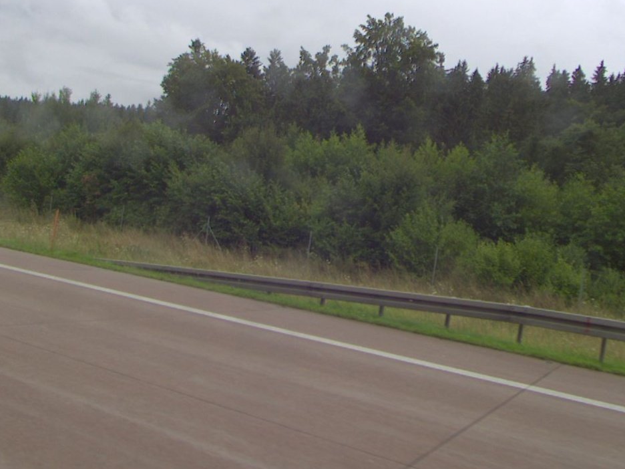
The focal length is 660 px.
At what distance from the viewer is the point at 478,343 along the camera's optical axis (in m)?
11.3

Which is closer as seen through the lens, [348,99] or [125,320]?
[125,320]

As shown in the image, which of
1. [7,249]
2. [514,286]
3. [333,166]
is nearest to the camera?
[7,249]

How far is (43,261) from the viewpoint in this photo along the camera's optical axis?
1539 centimetres

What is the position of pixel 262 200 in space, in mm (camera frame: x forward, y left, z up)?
(29897, 2275, 1502)

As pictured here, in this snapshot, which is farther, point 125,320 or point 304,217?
point 304,217

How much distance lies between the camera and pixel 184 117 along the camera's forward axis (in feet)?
249

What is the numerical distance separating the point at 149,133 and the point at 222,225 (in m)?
12.4

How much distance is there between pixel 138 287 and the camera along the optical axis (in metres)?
12.9

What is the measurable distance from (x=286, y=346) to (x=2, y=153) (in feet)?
130

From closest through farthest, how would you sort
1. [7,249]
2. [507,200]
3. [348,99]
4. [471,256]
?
[7,249] < [471,256] < [507,200] < [348,99]

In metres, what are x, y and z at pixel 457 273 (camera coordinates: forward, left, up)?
(23.45, -5.08, -1.32)

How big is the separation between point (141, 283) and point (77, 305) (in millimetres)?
4085

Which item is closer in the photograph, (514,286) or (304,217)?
(514,286)

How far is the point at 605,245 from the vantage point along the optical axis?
31.4 metres

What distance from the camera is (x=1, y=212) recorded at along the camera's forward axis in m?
35.2

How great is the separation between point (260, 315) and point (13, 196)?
30.1 m

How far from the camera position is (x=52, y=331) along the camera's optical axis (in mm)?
7403

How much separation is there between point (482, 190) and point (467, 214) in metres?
1.83

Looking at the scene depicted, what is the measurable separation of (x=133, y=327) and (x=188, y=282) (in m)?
6.16

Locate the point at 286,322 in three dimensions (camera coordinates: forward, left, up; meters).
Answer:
(10.78, 0.43, -1.38)

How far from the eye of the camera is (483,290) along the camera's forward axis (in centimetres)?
2553

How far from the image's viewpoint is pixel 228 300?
12.6 metres
